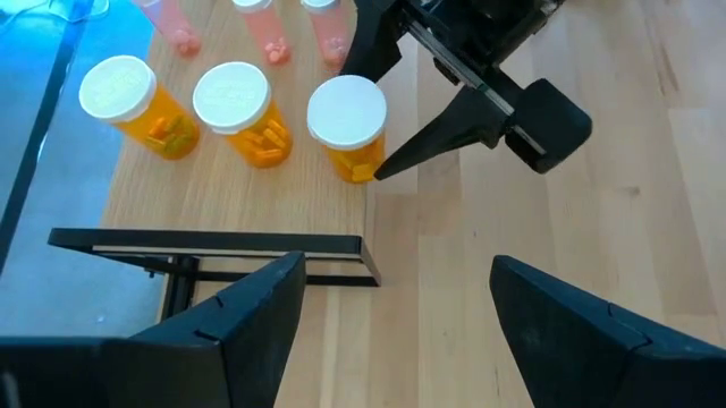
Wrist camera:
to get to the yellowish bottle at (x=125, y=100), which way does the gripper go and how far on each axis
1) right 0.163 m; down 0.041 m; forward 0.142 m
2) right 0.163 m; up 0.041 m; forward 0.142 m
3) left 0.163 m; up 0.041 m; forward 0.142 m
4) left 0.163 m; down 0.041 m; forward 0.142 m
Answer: 3)
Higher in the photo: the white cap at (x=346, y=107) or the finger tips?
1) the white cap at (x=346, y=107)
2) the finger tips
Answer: 1)
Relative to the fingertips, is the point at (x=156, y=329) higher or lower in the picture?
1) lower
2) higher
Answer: 1)
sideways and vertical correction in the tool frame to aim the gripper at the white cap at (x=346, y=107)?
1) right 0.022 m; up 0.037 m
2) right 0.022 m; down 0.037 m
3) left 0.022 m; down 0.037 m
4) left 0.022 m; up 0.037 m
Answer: 4)
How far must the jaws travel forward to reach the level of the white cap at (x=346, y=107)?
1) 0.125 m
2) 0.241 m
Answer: 1)
